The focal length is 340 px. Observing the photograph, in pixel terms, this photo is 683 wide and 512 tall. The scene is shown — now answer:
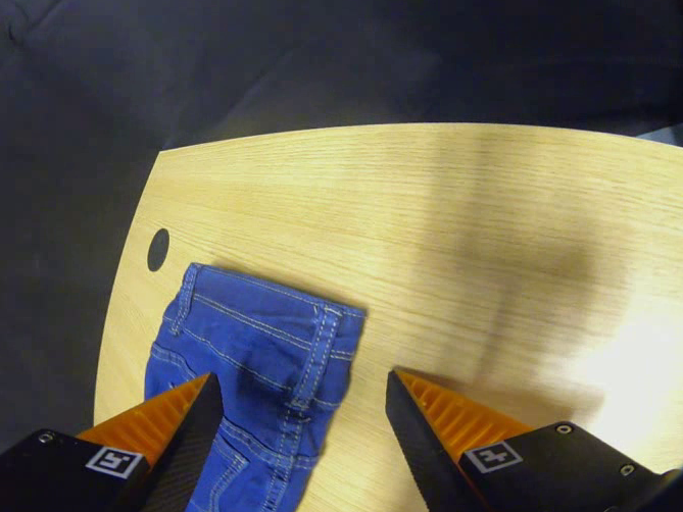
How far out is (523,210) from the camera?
0.439 feet

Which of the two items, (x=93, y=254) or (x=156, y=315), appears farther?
(x=93, y=254)

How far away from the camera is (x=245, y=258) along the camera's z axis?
236mm

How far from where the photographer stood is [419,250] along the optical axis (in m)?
0.160

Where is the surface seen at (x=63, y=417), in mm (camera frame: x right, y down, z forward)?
(-497, 361, 369)

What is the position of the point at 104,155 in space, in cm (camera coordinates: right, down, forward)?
(-35.4, -17.4, 37.9)

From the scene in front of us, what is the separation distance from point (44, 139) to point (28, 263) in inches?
8.25

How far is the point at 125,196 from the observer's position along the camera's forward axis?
433mm

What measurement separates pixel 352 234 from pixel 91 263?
1.482ft

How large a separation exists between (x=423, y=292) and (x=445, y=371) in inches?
1.73

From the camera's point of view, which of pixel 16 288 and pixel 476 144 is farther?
pixel 16 288

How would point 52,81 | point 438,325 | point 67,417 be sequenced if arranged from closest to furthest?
point 438,325 → point 52,81 → point 67,417

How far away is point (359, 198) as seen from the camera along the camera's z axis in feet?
0.621

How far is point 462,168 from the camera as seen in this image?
157mm

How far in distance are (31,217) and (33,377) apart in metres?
0.312

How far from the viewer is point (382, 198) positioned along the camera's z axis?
0.180 meters

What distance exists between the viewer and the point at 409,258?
161 mm
